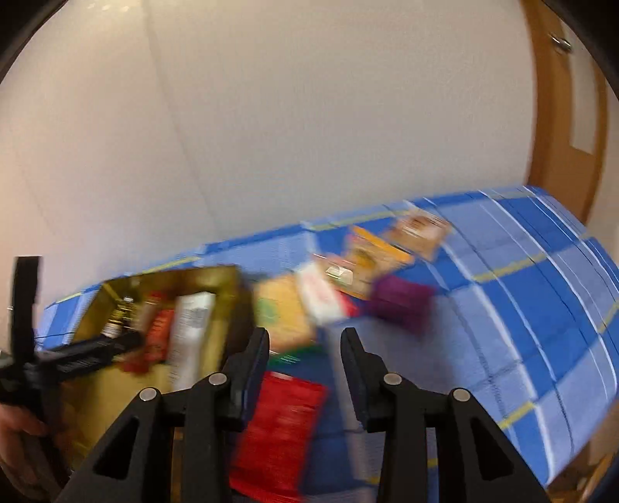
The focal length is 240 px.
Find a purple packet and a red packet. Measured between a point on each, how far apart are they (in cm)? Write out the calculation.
Purple packet: at (400, 302), depth ≈ 19.4 cm
Red packet: at (282, 430), depth ≈ 14.0 cm
Difference across the image ≈ 13.1 cm
Depth difference = 19.4 − 14.0 = 5.4 cm
Straight-line distance = √(difference across the image² + depth difference²) = √(13.1² + 5.4²) = 14.2 cm
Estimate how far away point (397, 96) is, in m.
0.286
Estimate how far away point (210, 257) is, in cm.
33.2
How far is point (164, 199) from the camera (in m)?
0.342
